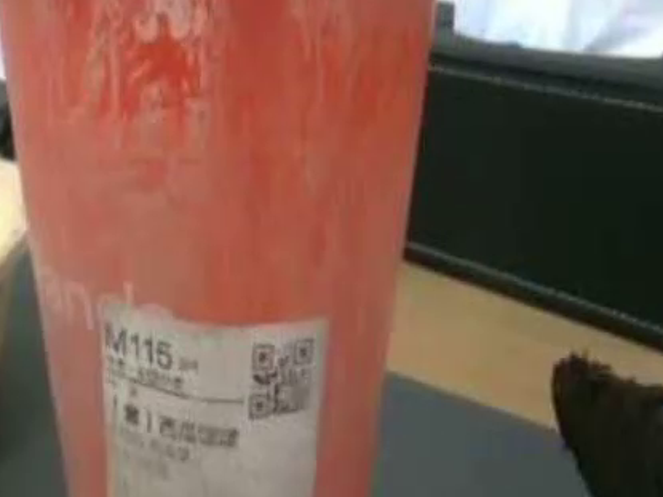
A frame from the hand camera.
the surface at (361, 253) distance from viewpoint: 13 cm.
far object the surface at (524, 206) vs the surface at (361, 232): The surface at (524, 206).
farther item, the surface at (184, 114) vs the surface at (512, 123): The surface at (512, 123).
Euclidean the surface at (361, 253)–the surface at (595, 307): 34 cm.
further back: the surface at (64, 189) or the surface at (595, 307): The surface at (595, 307).
the surface at (512, 123) distance from the surface at (64, 189): 35 cm.
